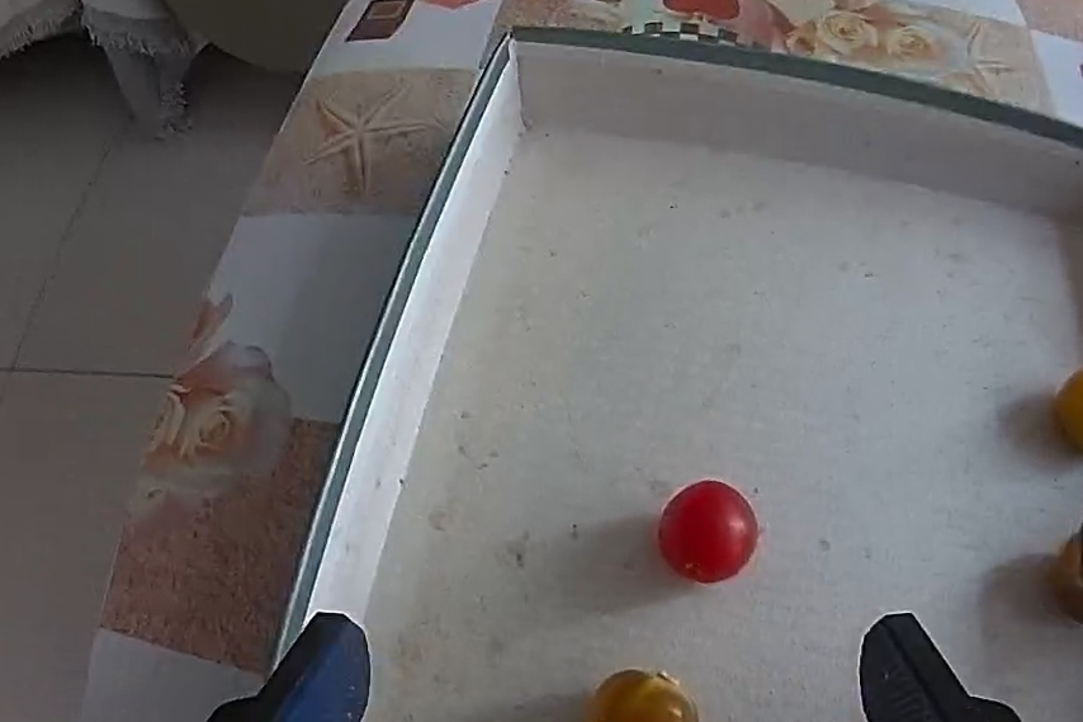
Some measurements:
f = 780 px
Relative to the red tomato at pixel [708, 531], how far left/right, up/down and forward/back is the white tray at pixel [821, 289], using the camera's directions?
Right 3.4 cm / up 5.4 cm / forward 4.3 cm
Is the red tomato at pixel [708, 531] too wide for the robot's fingers, which open to 3 cm?
No
